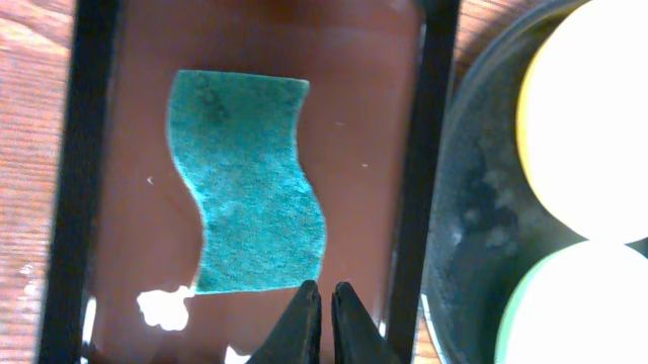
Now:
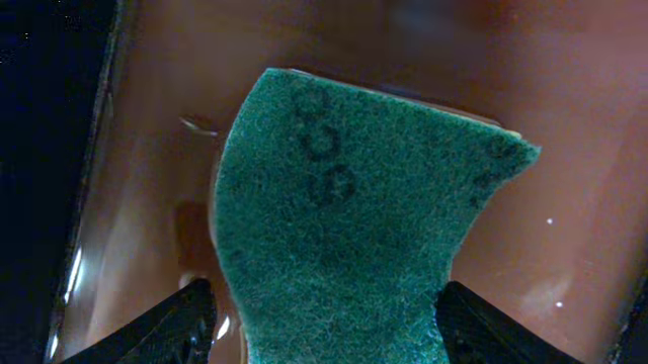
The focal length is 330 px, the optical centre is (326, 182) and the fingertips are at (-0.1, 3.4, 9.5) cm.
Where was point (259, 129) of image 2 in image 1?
[180, 97]
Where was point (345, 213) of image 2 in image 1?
[228, 127]
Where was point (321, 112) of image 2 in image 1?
[207, 84]
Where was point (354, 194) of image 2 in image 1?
[230, 117]
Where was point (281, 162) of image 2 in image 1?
[194, 109]
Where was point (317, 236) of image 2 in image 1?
[218, 139]
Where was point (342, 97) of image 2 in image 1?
[214, 76]
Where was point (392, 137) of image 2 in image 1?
[240, 89]
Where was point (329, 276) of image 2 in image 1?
[229, 158]
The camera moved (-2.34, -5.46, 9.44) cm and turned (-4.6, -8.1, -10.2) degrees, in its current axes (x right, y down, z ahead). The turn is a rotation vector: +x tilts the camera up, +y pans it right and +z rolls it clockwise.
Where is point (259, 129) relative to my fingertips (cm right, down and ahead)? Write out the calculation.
In image 1: (180, 97)
Lens distortion: small
Without the rotation = (180, 97) rotated by (4.6, 8.1, 10.2) degrees = (249, 53)
Parallax in y = 53 - 129 = -76 px
Pixels from centre = 53 - 182 = -129 px
Depth = (focal length * move down - pixels from centre * move ahead) / parallax = (330 * (-5.46) - (-129) * 9.44) / (-76) = (-1801.8 - (-1217.76)) / (-76) = -584.04 / (-76) = 7.7 cm
Right of the camera = (x - centre x) * depth / focal length = (259 - 326) * 7.7 / 330 = -1.6 cm
Down from the camera = (y - centre y) * depth / focal length = (129 - 182) * 7.7 / 330 = -1.2 cm
From the fingertips = (right, down, depth) - fingertips = (-1.6, -1.2, 7.7) - (-0.1, 3.4, 9.5) = (-1.5, -4.6, -1.8) cm
Between the fingers? no
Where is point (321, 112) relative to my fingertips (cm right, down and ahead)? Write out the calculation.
In image 1: (207, 84)
Lens distortion: small
Without the rotation = (207, 84) rotated by (4.6, 8.1, 10.2) degrees = (276, 43)
Parallax in y = 43 - 112 = -69 px
Pixels from centre = 43 - 182 = -139 px
Depth = (focal length * move down - pixels from centre * move ahead) / parallax = (330 * (-5.46) - (-139) * 9.44) / (-69) = (-1801.8 - (-1312.16)) / (-69) = -489.64 / (-69) = 7.1 cm
Right of the camera = (x - centre x) * depth / focal length = (321 - 326) * 7.1 / 330 = -0.1 cm
Down from the camera = (y - centre y) * depth / focal length = (112 - 182) * 7.1 / 330 = -1.5 cm
From the fingertips = (right, down, depth) - fingertips = (-0.1, -1.5, 7.1) - (-0.1, 3.4, 9.5) = (0.0, -4.9, -2.4) cm
Between the fingers? no
